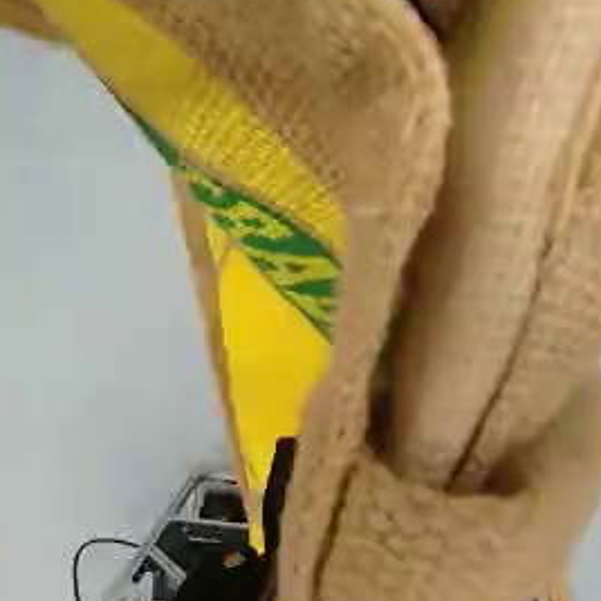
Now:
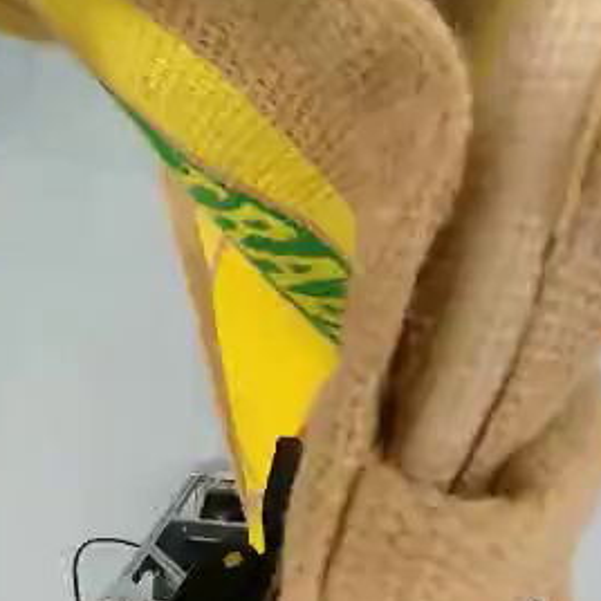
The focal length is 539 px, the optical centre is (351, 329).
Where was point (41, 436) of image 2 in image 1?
out of view
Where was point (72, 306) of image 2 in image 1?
[25, 186]
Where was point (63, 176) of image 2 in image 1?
[21, 50]
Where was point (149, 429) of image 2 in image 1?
[100, 318]
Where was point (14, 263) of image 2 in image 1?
out of view
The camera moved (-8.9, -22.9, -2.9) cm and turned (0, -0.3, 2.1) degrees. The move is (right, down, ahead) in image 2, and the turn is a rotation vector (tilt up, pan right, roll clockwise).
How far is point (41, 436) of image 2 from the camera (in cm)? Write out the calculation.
Match in image 1: out of view, so can't triangulate
Depth ≈ 121.0 cm
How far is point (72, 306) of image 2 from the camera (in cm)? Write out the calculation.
Match in image 1: (25, 186)
Lens distortion: small
With the camera's turn undone = (25, 186) rotated by (0, 0.3, -2.1) degrees = (24, 198)
Disparity in y = 198 − 306 = -108 px
Pixels from centre = 198 − 329 = -131 px
Depth = (focal length × move down − pixels from centre × move ahead) / disparity = (539 × (-22.9) − (-131) × (-2.9)) / (-108) = (-12343.1 − 379.9) / (-108) = -12723 / (-108) = 117.8 cm
